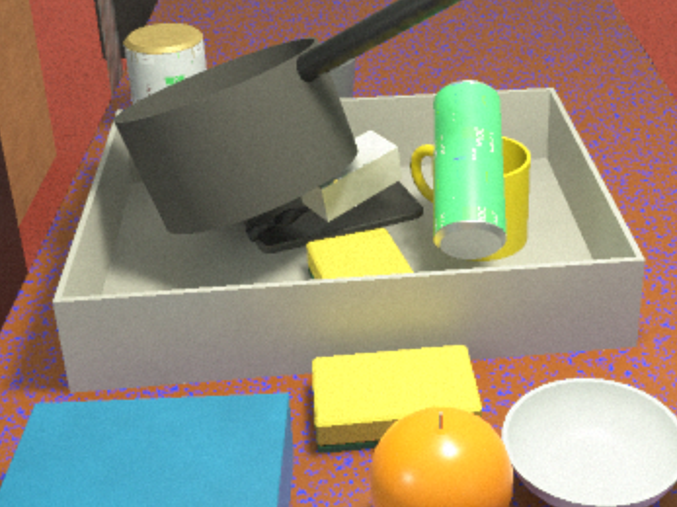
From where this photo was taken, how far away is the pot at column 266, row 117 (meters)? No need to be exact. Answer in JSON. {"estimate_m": 0.80}
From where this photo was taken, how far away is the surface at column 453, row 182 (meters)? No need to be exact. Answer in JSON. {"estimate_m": 0.79}
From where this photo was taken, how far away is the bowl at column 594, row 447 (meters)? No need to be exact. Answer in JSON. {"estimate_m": 0.70}
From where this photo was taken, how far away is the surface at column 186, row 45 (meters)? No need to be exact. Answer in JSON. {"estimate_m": 1.04}
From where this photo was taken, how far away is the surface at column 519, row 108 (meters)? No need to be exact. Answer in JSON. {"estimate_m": 1.01}
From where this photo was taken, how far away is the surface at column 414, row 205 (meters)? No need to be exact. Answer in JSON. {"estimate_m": 0.96}
